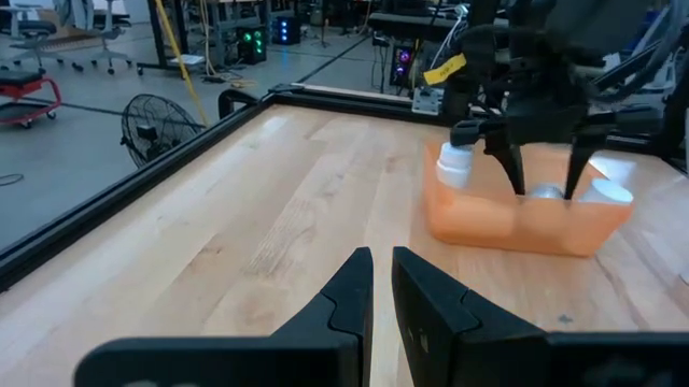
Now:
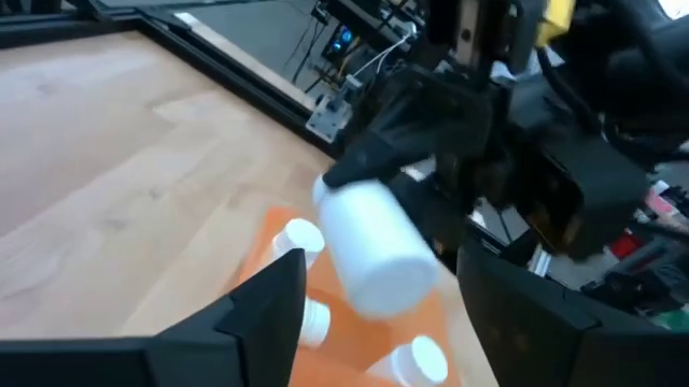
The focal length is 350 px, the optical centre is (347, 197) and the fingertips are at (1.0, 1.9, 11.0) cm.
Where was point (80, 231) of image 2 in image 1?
[313, 201]
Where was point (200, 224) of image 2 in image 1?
[376, 184]
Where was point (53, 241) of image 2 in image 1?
[304, 209]
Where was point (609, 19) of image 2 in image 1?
out of view
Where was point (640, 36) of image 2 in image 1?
out of view
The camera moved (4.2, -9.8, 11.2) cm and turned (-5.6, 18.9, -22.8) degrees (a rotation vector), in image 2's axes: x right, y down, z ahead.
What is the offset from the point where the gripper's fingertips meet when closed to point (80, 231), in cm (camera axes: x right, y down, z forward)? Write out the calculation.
Match in image 1: (313, 201)
Lens distortion: small
With the camera's turn undone = (313, 201) rotated by (5.6, -18.9, 22.8) degrees = (199, 127)
Shift in x = 199 − 80 = 119 px
Pixels from centre = 199 − 347 = -148 px
Depth = (focal length × move right − pixels from centre × move ahead) / shift = (350 × 4.2 − (-148) × 11.2) / 119 = (1470 − (-1657.6)) / 119 = 3127.6 / 119 = 26.3 cm
Right of the camera ≈ -20.4 cm
Down from the camera ≈ 2.6 cm
From the fingertips = (right, down, depth) − fingertips = (-20.4, 2.6, 26.3) − (1.0, 1.9, 11.0) = (-21.4, 0.7, 15.3) cm
Between the fingers? no
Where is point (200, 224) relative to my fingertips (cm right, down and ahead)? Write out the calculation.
Match in image 1: (376, 184)
Lens distortion: small
With the camera's turn undone = (376, 184) rotated by (5.6, -18.9, 22.8) degrees = (271, 139)
Shift in y = 139 − 224 = -85 px
Pixels from centre = 139 − 197 = -58 px
Depth = (focal length × move down − pixels from centre × move ahead) / shift = (350 × (-9.8) − (-58) × 11.2) / (-85) = (-3430 − (-649.6)) / (-85) = -2780.4 / (-85) = 32.7 cm
Right of the camera = (x − centre x) × depth / focal length = (200 − 347) × 32.7 / 350 = -13.7 cm
Down from the camera = (y − centre y) × depth / focal length = (224 − 197) × 32.7 / 350 = 2.5 cm
From the fingertips = (right, down, depth) − fingertips = (-13.7, 2.5, 32.7) − (1.0, 1.9, 11.0) = (-14.7, 0.6, 21.7) cm
Between the fingers? no
